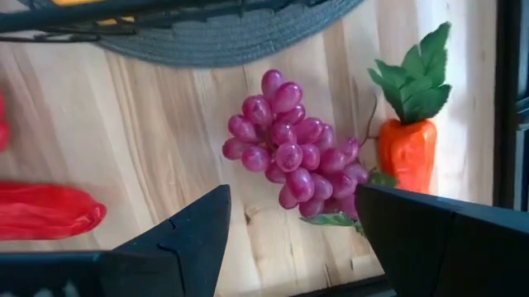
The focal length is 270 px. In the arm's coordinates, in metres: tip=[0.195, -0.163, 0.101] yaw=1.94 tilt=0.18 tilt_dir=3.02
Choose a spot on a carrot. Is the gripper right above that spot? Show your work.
Carrot: pixel (407, 143)
Spot straight below the gripper: (278, 161)
Error right in the picture: about 0.096 m
Error up in the picture: about 0.005 m
Picture right, in the arm's axes = (cos(yaw), sin(yaw)) = (cos(1.94), sin(1.94)) = (-0.361, 0.933)
Picture up, in the arm's axes = (-sin(yaw), cos(yaw)) = (-0.933, -0.361)
Move = error right * picture right + error up * picture up = 0.096 * (-0.361, 0.933) + 0.005 * (-0.933, -0.361) = (-0.039, 0.088) m
Goal = tip + move = (0.195, -0.163) + (-0.039, 0.088) = (0.156, -0.075) m
Length of the move = sqrt((-0.039)^2 + 0.088^2) = 0.096 m
Lined up (within 0.02 m)? 0.096 >= 0.02, so no
